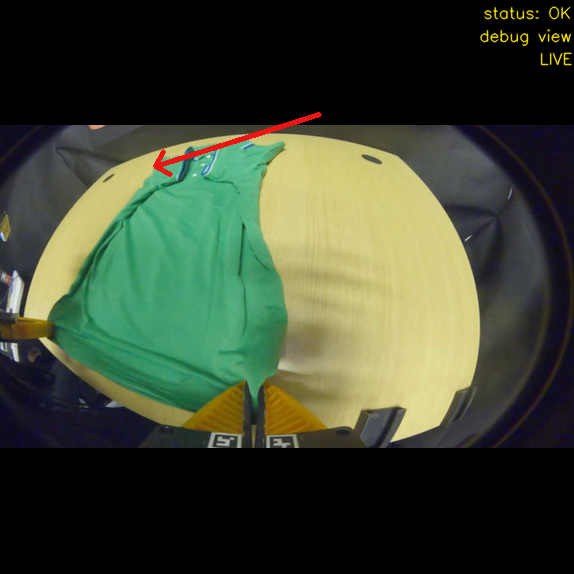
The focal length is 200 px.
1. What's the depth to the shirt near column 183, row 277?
19 cm.
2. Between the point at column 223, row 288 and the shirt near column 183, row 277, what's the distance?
5 cm.
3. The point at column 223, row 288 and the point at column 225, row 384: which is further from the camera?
The point at column 223, row 288.
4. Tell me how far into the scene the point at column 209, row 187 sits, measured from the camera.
26 cm.
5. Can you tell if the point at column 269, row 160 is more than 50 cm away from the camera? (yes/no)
No.
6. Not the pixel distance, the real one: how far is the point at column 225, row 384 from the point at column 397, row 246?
28 cm.
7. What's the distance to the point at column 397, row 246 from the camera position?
23 cm.
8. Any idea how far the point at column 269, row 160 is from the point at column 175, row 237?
26 cm.
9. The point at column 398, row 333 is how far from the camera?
19 cm.
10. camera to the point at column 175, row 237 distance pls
21 cm.
